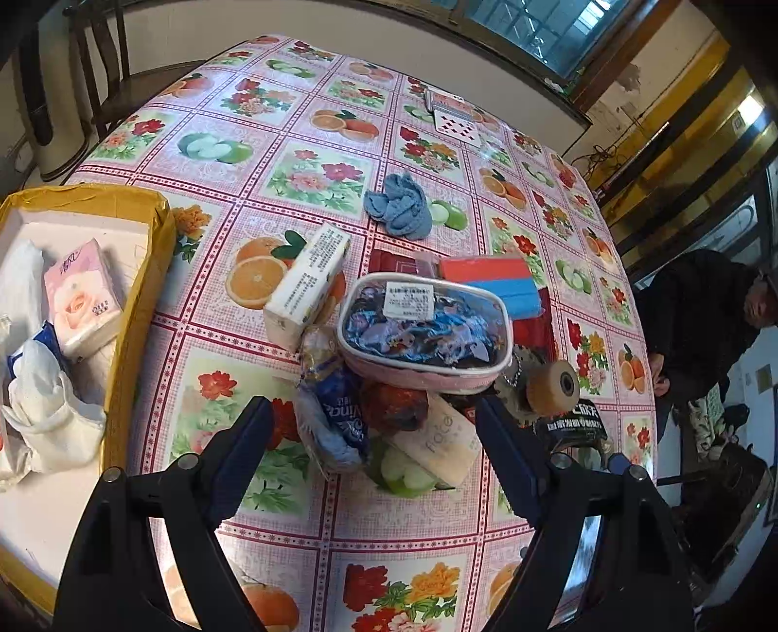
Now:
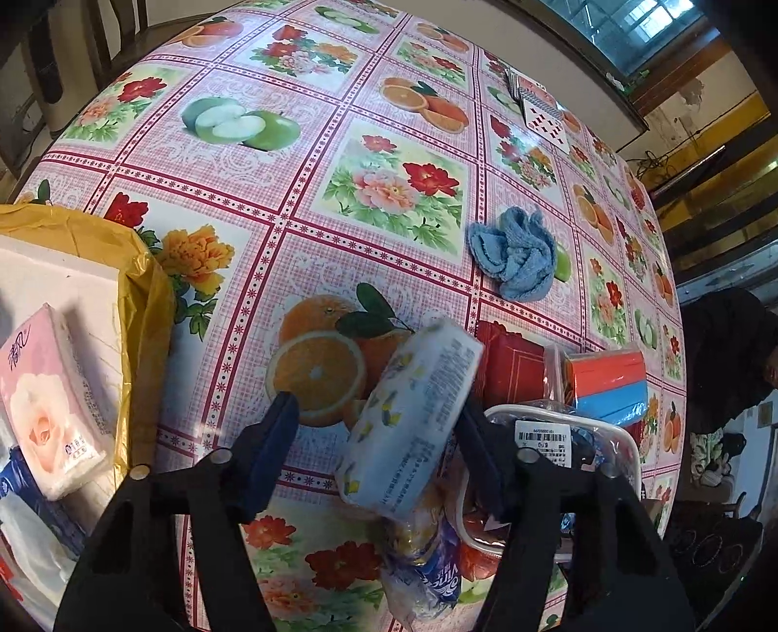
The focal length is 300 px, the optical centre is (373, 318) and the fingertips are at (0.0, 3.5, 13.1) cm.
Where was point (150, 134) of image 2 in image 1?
[158, 155]
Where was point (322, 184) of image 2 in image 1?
[266, 180]
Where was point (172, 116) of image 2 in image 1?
[171, 145]
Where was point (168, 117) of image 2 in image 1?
[169, 146]
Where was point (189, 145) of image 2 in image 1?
[184, 162]
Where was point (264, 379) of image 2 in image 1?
[225, 282]
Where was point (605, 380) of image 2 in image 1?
[480, 274]
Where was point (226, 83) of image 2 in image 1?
[205, 124]
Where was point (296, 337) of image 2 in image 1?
[246, 259]
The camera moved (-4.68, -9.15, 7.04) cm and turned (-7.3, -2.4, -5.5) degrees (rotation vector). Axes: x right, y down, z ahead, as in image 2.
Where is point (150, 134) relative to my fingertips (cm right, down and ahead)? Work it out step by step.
In image 1: (158, 155)
Lens distortion: too large to triangulate
Depth by eye ≈ 12.7 cm
Right of the camera ≈ -14.7 cm
Down from the camera ≈ -12.1 cm
From the fingertips = (right, down, depth) - fingertips = (-14.7, -12.1, 12.7) - (0.0, 3.5, 13.1) = (-14.7, -15.6, -0.4) cm
Between the fingers? no
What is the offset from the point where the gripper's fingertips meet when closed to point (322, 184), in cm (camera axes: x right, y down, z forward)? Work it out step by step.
In image 1: (266, 180)
Lens distortion: too large to triangulate
Depth by eye ≈ 16.6 cm
Right of the camera ≈ -3.1 cm
Down from the camera ≈ -8.0 cm
From the fingertips = (right, down, depth) - fingertips = (-3.1, -8.0, 16.6) - (0.0, 3.5, 13.1) = (-3.1, -11.5, 3.5) cm
Between the fingers? no
